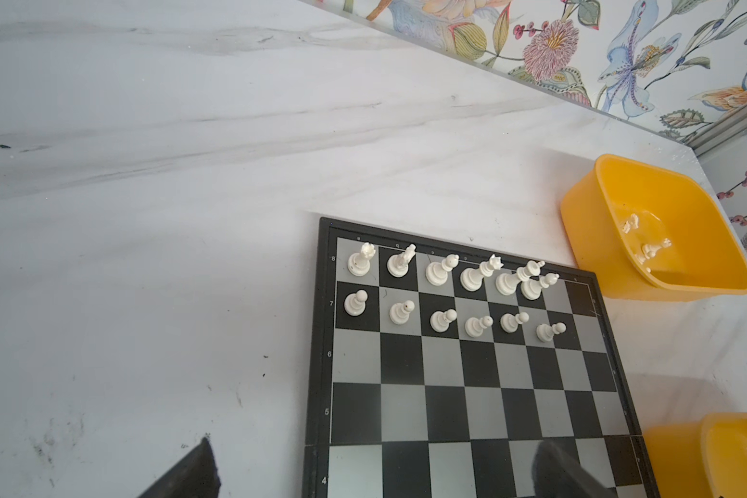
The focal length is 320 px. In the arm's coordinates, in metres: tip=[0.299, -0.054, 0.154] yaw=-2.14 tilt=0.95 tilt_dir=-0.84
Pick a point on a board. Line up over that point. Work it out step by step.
Board: pixel (434, 411)
Spot straight below the gripper: (303, 451)
Error right in the picture ~ 0.095 m
Error up in the picture ~ 0.023 m
Picture right, in the arm's axes = (cos(yaw), sin(yaw)) = (cos(-2.14), sin(-2.14)) = (-0.539, -0.842)
Picture up, in the arm's axes = (-sin(yaw), cos(yaw)) = (0.842, -0.539)
Move = error right * picture right + error up * picture up = 0.095 * (-0.539, -0.842) + 0.023 * (0.842, -0.539) = (-0.032, -0.092) m
Target = tip + move = (0.299, -0.054) + (-0.032, -0.092) = (0.267, -0.146) m
Length of the move = sqrt((-0.032)**2 + (-0.092)**2) = 0.097 m
Lined up already (within 0.02 m)? 0.097 >= 0.02, so no
